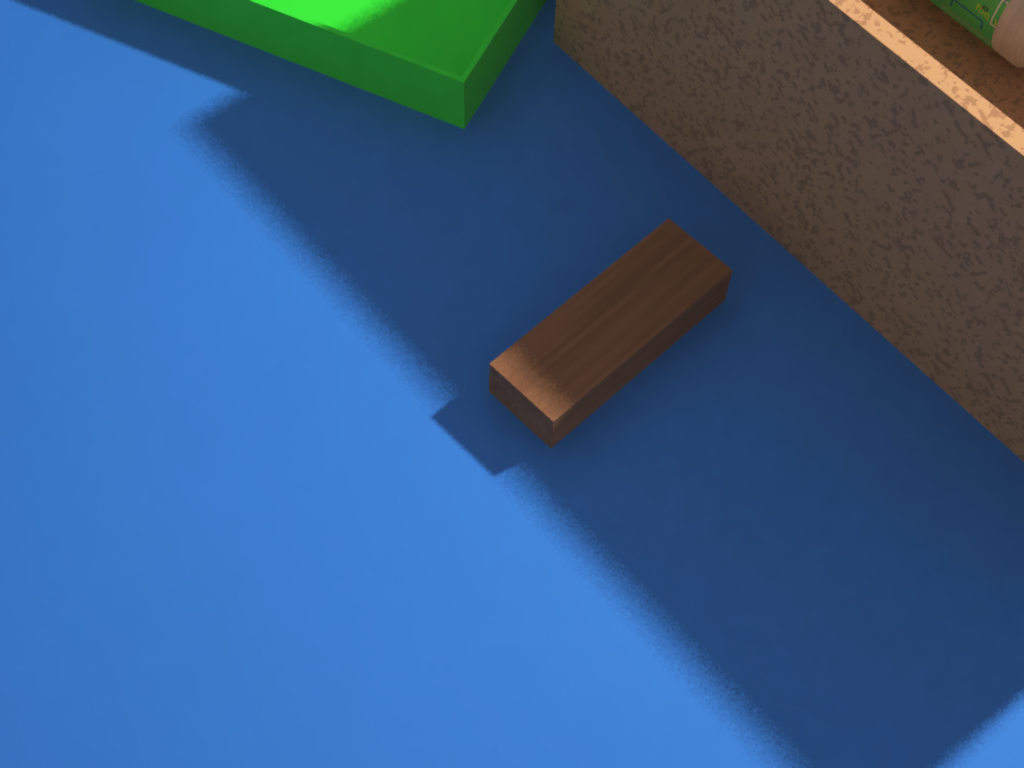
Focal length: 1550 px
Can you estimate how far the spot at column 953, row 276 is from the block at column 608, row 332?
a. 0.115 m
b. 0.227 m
a. 0.115 m
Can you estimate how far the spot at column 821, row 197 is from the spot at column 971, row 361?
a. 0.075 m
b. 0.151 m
a. 0.075 m
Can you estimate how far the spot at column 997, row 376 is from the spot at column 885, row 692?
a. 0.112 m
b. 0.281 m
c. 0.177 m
a. 0.112 m
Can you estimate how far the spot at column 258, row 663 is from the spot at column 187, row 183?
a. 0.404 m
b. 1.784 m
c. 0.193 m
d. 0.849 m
c. 0.193 m
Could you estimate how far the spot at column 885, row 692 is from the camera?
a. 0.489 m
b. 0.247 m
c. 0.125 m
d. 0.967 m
a. 0.489 m
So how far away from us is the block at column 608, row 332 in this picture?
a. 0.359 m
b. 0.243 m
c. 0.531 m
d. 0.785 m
c. 0.531 m
